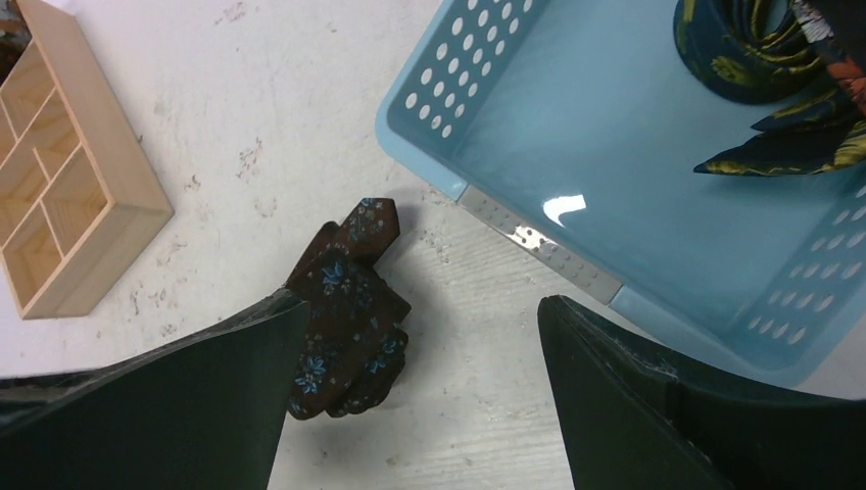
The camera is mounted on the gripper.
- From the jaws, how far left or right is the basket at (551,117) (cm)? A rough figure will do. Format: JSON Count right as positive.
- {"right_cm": 8}
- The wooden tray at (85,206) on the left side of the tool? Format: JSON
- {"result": true}
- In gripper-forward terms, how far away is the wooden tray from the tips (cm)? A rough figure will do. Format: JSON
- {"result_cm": 22}
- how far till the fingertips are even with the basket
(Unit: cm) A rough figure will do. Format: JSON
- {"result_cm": 16}
